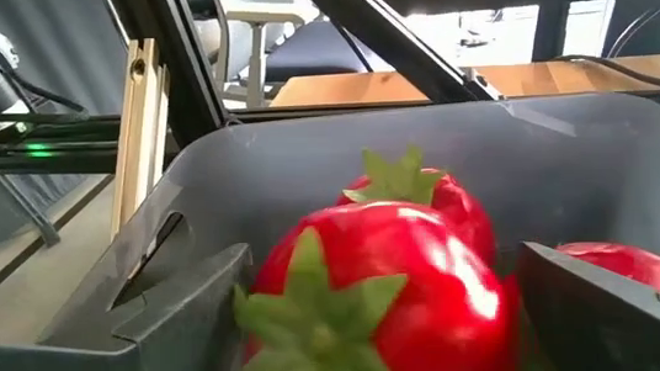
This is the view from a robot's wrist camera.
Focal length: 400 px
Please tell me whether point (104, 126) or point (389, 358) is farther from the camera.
Point (104, 126).

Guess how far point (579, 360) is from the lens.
Roughly 0.078 meters.

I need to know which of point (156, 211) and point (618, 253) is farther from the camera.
Point (156, 211).

